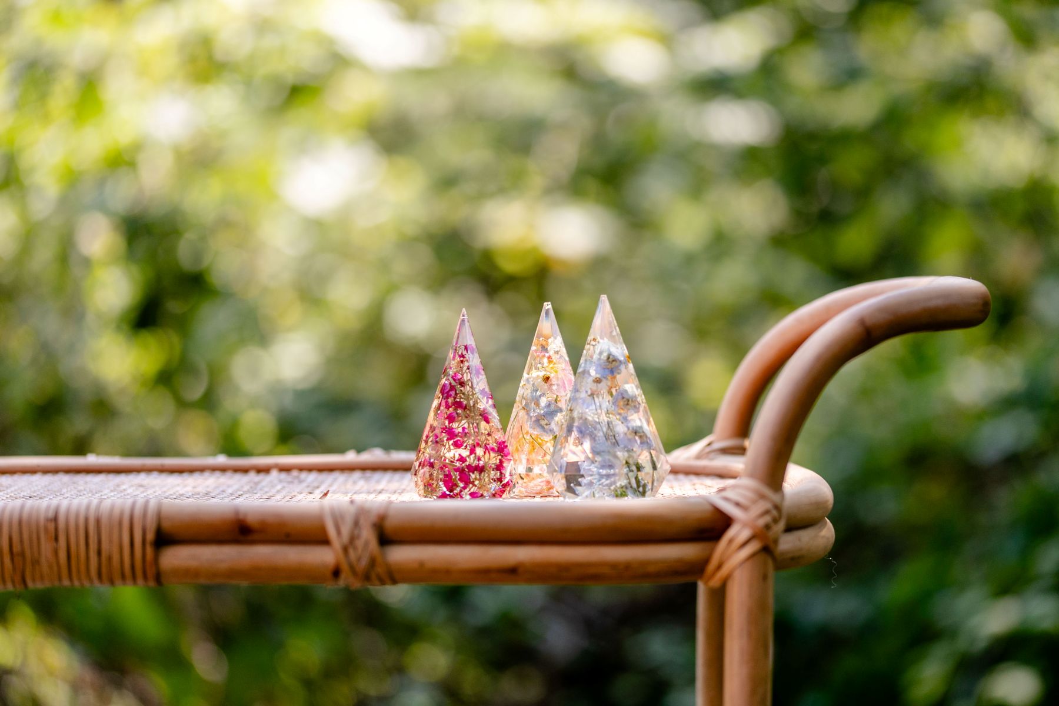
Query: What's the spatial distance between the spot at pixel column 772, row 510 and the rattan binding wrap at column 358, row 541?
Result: 204 millimetres.
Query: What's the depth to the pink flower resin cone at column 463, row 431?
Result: 690 millimetres.
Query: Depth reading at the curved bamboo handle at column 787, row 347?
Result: 789 millimetres.
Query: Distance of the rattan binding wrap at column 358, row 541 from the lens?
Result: 593 millimetres.
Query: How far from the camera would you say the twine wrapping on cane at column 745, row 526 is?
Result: 600 millimetres.
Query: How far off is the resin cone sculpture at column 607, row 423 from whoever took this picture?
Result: 670 millimetres.
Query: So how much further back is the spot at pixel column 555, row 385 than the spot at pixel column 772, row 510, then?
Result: 124 millimetres.
